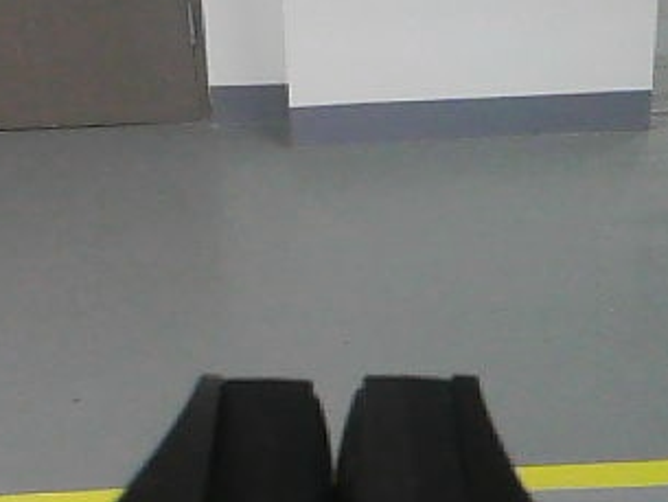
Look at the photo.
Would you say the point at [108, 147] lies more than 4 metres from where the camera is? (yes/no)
No.

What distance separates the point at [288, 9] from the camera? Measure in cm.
266.5 centimetres.

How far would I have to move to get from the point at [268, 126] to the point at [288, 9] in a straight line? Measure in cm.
40.3 centimetres.

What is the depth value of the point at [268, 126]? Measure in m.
2.970 metres.

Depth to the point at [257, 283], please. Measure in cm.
212.2 centimetres.

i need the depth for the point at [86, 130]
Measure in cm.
301.5 centimetres.

